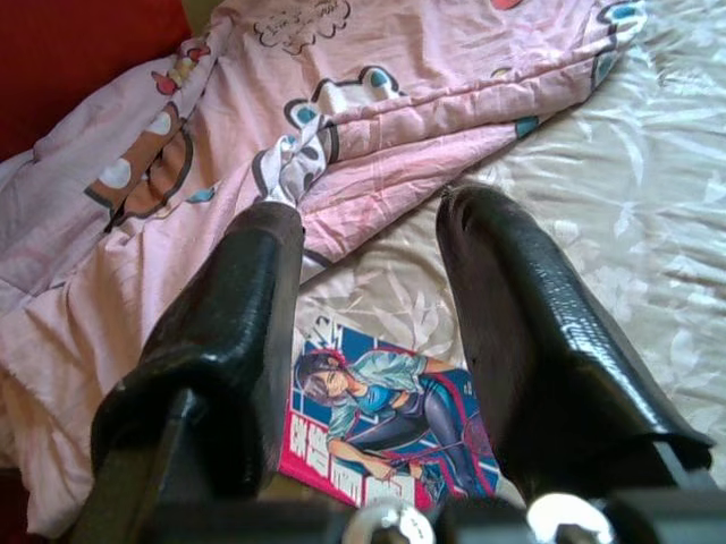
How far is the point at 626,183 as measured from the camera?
0.551 m

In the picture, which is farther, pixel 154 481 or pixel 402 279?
pixel 402 279

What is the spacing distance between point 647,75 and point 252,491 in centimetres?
77.5

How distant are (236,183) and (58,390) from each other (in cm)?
26.7

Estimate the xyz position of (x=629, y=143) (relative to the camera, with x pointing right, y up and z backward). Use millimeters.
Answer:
(350, 163, -582)

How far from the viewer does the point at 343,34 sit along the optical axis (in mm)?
710

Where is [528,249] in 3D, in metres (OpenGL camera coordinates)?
(0.025, 0.003, -0.067)

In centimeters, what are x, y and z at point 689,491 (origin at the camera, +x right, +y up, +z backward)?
(3.9, -2.6, -5.3)

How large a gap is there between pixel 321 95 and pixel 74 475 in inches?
20.87

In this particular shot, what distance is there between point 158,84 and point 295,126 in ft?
0.781

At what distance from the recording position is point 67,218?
53.2 cm

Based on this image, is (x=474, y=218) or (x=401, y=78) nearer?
(x=474, y=218)

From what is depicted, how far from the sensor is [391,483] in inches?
15.60

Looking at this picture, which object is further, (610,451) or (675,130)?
(675,130)

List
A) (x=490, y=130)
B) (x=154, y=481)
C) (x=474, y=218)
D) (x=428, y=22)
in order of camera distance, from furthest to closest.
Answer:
(x=428, y=22) → (x=490, y=130) → (x=474, y=218) → (x=154, y=481)

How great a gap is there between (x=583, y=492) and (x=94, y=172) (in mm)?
627

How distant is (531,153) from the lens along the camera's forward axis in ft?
1.916

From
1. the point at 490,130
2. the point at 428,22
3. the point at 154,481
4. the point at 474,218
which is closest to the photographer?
the point at 154,481

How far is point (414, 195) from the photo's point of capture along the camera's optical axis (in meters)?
0.539

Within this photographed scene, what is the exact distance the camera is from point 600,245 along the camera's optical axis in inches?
20.11

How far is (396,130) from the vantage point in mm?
569

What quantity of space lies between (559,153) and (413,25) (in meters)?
0.309

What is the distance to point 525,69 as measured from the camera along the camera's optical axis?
0.589 metres
